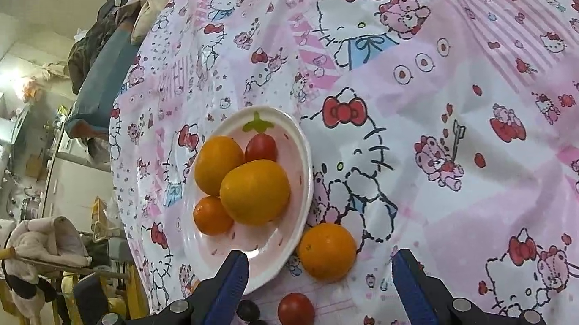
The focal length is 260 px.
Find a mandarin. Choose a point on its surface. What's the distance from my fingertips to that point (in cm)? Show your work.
Where the fingertips would meet: at (322, 259), depth ≈ 12.9 cm
Mandarin: at (327, 252), depth ≈ 17.5 cm
Forward = object depth - fingertip depth = 17.5 - 12.9 = 4.6 cm
Right of the fingertips ≈ 0.4 cm
Down from the fingertips ≈ 0.8 cm
Distance = √(forward² + right² + down²) = √(4.6² + 0.4² + 0.8²) = 4.7 cm
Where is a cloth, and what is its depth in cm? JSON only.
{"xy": [479, 118], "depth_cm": 15.1}
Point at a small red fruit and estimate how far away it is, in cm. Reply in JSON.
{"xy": [296, 311], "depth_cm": 18.9}
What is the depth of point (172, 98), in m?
0.413
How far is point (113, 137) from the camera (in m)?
0.425
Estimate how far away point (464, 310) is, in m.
0.068
